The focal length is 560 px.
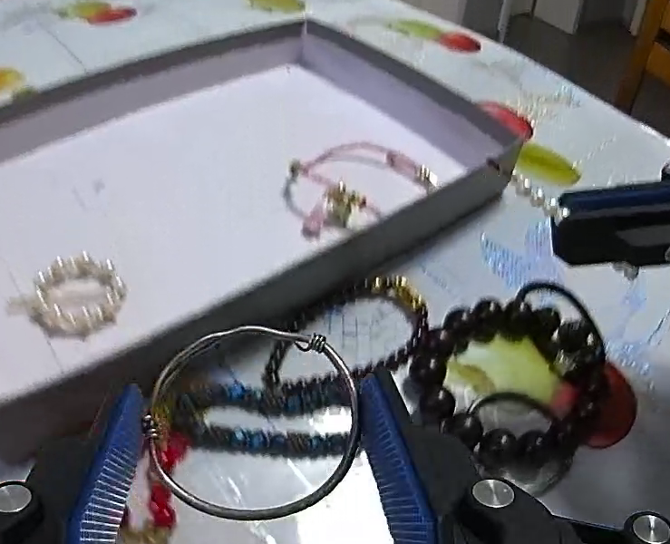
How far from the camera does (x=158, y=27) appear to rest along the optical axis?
1.442ft

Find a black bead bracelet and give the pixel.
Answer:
[521,369]

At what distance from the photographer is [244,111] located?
13.37 inches

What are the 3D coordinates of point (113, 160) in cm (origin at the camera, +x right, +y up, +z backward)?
(-12.2, 6.2, -28.9)

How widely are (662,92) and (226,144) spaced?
3124 millimetres

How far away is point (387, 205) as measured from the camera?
0.950ft

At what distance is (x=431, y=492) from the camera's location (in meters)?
0.085

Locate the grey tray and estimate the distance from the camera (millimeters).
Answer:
(194, 197), 275 millimeters

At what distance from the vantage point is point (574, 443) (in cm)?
19.6

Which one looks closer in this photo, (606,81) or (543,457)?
(543,457)

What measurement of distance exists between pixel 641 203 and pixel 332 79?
0.879 feet

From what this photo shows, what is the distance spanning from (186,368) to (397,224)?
0.347 ft

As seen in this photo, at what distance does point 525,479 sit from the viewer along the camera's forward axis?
19.0cm

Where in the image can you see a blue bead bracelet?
(254, 437)

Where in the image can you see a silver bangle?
(254, 505)

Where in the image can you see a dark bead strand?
[344, 343]

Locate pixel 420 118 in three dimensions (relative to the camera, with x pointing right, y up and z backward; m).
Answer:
(0.055, 0.095, -0.339)

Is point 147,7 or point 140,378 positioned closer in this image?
point 140,378

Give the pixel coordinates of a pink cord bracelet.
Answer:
(344, 196)

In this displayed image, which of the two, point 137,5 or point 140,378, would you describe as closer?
point 140,378

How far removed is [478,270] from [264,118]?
6.37 inches

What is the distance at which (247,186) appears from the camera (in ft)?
0.941

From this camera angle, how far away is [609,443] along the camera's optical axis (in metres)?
0.204
